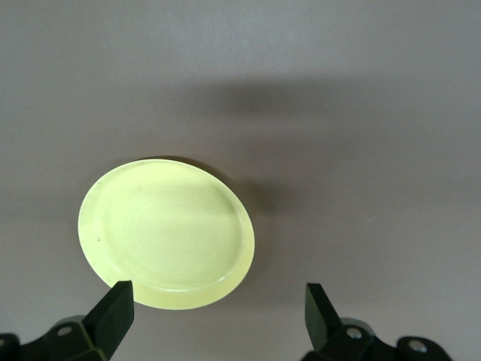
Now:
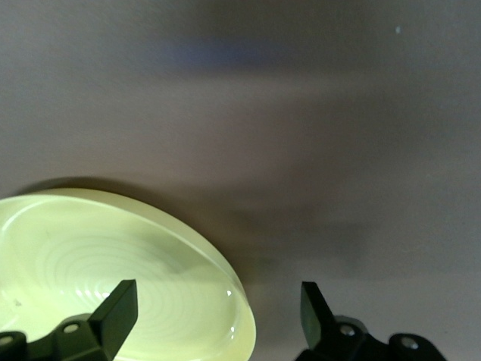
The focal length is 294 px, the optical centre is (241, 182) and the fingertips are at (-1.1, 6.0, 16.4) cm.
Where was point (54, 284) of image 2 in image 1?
[129, 225]
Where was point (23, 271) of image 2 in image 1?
[112, 215]
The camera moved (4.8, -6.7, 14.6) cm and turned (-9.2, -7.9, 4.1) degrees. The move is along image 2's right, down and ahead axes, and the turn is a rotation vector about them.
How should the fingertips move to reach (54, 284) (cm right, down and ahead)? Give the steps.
In image 1: (129, 225)
Lens distortion: small
Corrected for the turn = (129, 225) rotated by (9.2, 7.9, -4.1) degrees = (176, 183)
Disparity in x = 176 - 54 = 122 px
Pixels from centre = 176 - 241 = -65 px
Depth = (focal length * move right - pixels from centre * move ahead) / disparity = (294 * 4.8 - (-65) * 14.6) / 122 = (1411.2 - (-949)) / 122 = 2360.2 / 122 = 19.3 cm
Right of the camera ≈ -12.4 cm
Down from the camera ≈ 6.8 cm
Offset = (right, down, depth) - fingertips = (-12.4, 6.8, 19.3) - (-1.1, 6.0, 16.4) = (-11.3, 0.8, 2.9) cm
Is that point where the fingertips would close? no
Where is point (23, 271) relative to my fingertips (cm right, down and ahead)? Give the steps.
In image 1: (112, 215)
Lens distortion: small
Corrected for the turn = (112, 215) rotated by (9.2, 7.9, -4.1) degrees = (159, 174)
Disparity in x = 159 - 23 = 136 px
Pixels from centre = 159 - 241 = -82 px
Depth = (focal length * move right - pixels from centre * move ahead) / disparity = (294 * 4.8 - (-82) * 14.6) / 136 = (1411.2 - (-1197.2)) / 136 = 2608.4 / 136 = 19.2 cm
Right of the camera ≈ -14.4 cm
Down from the camera ≈ 5.9 cm
Offset = (right, down, depth) - fingertips = (-14.4, 5.9, 19.2) - (-1.1, 6.0, 16.4) = (-13.3, -0.1, 2.8) cm
Is that point where the fingertips would close? no
